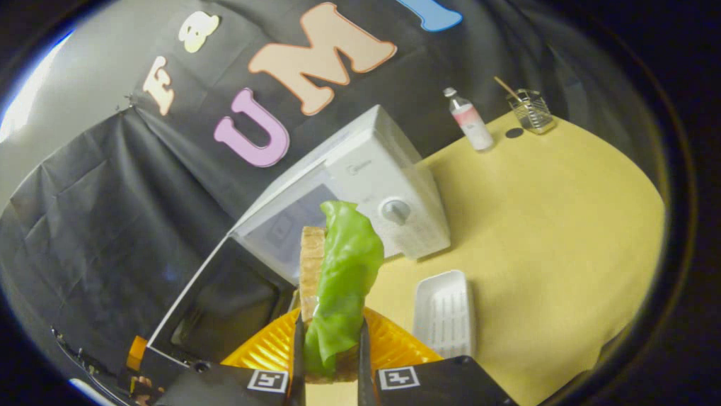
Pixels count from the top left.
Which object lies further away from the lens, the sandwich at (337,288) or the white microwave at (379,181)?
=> the white microwave
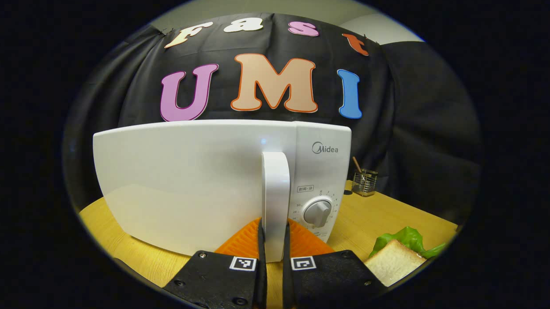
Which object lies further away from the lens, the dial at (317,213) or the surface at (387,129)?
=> the surface at (387,129)
